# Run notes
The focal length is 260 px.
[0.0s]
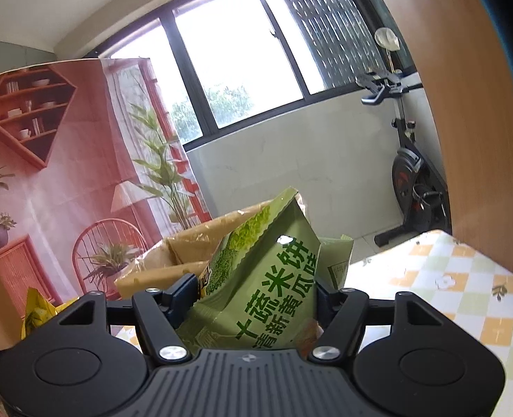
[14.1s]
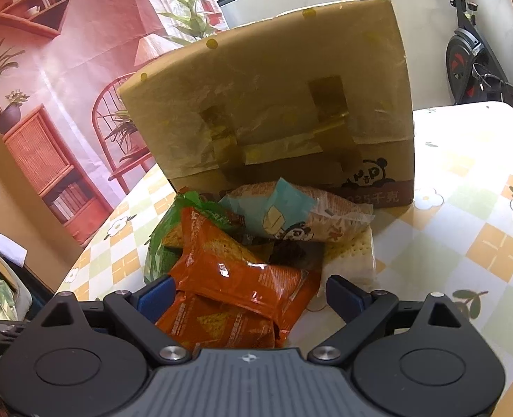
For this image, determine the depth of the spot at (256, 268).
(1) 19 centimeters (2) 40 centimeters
1
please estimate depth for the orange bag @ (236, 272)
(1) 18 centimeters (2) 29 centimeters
1
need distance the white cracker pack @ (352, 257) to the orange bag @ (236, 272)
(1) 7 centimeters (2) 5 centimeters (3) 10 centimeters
3
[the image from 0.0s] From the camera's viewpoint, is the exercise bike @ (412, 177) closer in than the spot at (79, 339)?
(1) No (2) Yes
1
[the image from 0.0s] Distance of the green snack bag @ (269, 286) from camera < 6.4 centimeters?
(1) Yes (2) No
2
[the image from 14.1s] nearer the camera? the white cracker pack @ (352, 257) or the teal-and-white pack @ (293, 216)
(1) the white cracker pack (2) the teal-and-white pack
2
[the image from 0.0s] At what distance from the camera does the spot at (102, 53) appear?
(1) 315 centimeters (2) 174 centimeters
2
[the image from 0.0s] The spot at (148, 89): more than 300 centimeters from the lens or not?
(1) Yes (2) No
2
